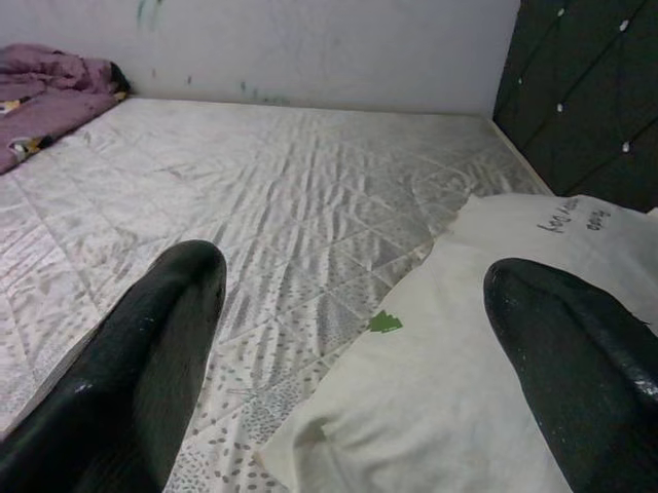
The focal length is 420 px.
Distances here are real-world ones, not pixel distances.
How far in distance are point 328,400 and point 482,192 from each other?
2.418 feet

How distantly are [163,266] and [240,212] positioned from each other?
808mm

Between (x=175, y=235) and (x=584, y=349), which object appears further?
(x=175, y=235)

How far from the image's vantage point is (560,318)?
0.245 feet

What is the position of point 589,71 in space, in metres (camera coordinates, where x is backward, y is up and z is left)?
(-0.871, 0.369, -0.544)

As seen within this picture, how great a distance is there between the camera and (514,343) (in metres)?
0.092

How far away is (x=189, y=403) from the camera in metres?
0.085

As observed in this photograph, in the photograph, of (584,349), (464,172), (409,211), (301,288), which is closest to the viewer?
(584,349)

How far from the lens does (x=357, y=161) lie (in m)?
1.103

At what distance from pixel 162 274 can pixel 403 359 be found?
1.206ft

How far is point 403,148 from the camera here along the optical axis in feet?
3.917

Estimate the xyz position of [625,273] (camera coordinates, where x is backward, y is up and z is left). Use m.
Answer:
(-0.475, -0.030, -0.337)

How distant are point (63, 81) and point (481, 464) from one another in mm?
1623

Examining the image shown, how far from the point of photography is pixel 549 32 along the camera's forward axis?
3.449 ft

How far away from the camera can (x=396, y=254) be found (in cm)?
78.0

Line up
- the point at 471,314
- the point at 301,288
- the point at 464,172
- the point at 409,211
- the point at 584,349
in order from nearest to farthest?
1. the point at 584,349
2. the point at 471,314
3. the point at 301,288
4. the point at 409,211
5. the point at 464,172

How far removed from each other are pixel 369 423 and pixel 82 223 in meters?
0.716

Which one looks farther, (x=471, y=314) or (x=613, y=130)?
(x=613, y=130)

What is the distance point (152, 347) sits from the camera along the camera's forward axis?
2.51 inches

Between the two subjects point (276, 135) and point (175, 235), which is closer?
point (175, 235)

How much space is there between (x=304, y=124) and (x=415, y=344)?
102.2 centimetres

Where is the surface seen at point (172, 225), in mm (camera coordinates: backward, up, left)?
(-823, 43, 311)

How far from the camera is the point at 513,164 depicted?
3.684ft
